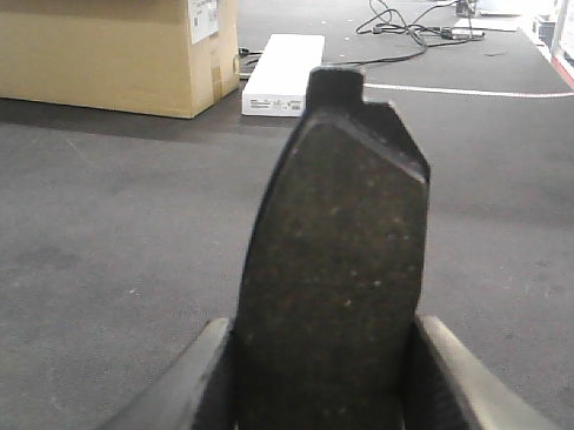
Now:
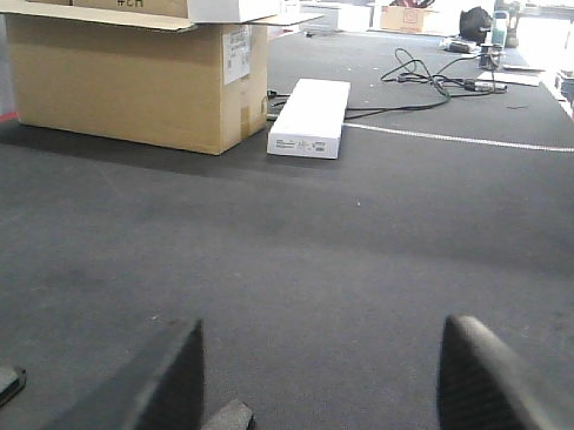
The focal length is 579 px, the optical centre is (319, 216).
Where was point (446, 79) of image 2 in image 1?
[422, 28]
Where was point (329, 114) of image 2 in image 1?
[304, 70]
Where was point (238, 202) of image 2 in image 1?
[213, 167]
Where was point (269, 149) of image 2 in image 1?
[244, 110]
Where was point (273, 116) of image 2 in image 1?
[246, 75]
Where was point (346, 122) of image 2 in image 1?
hidden
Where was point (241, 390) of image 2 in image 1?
hidden
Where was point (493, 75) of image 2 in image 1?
[470, 22]
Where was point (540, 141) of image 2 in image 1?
[519, 88]
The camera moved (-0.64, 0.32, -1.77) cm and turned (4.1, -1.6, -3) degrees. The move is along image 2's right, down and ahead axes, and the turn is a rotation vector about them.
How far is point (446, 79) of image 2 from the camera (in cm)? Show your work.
Same point in image 1: (422, 28)
Lens distortion: small
With the camera's turn undone = (422, 28) rotated by (-4.1, 1.6, 3) degrees = (445, 78)
Parallax in x = 445 - 446 = -1 px, too small to triangulate
Depth by eye: about 204.4 cm
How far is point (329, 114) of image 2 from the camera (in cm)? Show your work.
Same point in image 1: (304, 70)
Lens distortion: small
With the camera's turn undone = (304, 70) rotated by (-4.1, 1.6, 3) degrees = (327, 113)
Parallax in x = 327 - 329 = -2 px, too small to triangulate
Depth by eye: about 126.8 cm
